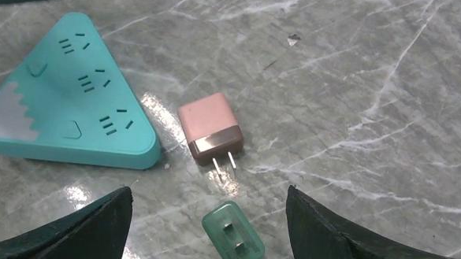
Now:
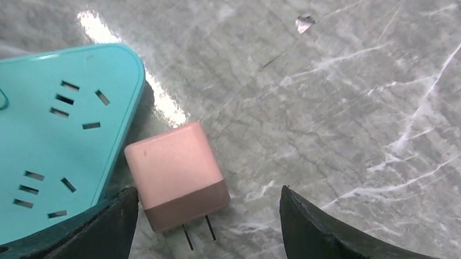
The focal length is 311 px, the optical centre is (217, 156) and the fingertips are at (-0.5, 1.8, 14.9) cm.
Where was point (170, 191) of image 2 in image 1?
[204, 133]
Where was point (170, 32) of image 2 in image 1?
[207, 52]
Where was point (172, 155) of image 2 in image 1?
[206, 111]
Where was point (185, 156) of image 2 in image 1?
[214, 111]
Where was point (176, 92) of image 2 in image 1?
[210, 85]
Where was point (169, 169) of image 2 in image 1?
[204, 119]
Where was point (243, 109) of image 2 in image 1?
[254, 93]
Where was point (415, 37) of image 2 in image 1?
[375, 41]
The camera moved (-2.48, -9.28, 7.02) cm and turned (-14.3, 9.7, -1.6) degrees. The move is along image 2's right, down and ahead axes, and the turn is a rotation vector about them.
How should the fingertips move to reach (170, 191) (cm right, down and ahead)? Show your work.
Match in image 1: (204, 133)
Lens distortion: small
Without the rotation = (204, 133) rotated by (14.3, -9.7, 1.6) degrees = (150, 49)
Parallax in y = 49 - 191 = -142 px
Pixels from centre = 49 - 156 = -107 px
Depth = (focal length * move down - pixels from centre * move ahead) / parallax = (311 * (-9.28) - (-107) * 7.02) / (-142) = (-2886.08 - (-751.14)) / (-142) = -2134.94 / (-142) = 15.0 cm
Right of the camera = (x - centre x) * depth / focal length = (170 - 217) * 15.0 / 311 = -2.3 cm
Down from the camera = (y - centre y) * depth / focal length = (191 - 156) * 15.0 / 311 = 1.7 cm
From the fingertips = (right, down, depth) - fingertips = (-2.3, 1.7, 15.0) - (-0.5, 1.8, 14.9) = (-1.8, -0.1, 0.1) cm
Between the fingers? yes
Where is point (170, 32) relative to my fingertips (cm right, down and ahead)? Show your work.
Match in image 1: (207, 52)
Lens distortion: small
Without the rotation = (207, 52) rotated by (14.3, -9.7, 1.6) degrees = (153, -49)
Parallax in y = -49 - 32 = -81 px
Pixels from centre = -49 - 156 = -205 px
Depth = (focal length * move down - pixels from centre * move ahead) / parallax = (311 * (-9.28) - (-205) * 7.02) / (-81) = (-2886.08 - (-1439.1)) / (-81) = -1446.98 / (-81) = 17.9 cm
Right of the camera = (x - centre x) * depth / focal length = (170 - 217) * 17.9 / 311 = -2.7 cm
Down from the camera = (y - centre y) * depth / focal length = (32 - 156) * 17.9 / 311 = -7.1 cm
From the fingertips = (right, down, depth) - fingertips = (-2.7, -7.1, 17.9) - (-0.5, 1.8, 14.9) = (-2.2, -8.9, 3.0) cm
Between the fingers? no
